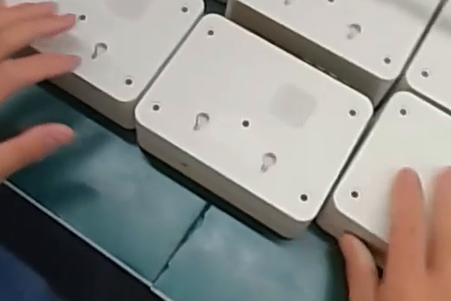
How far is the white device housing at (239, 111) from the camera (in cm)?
42.2
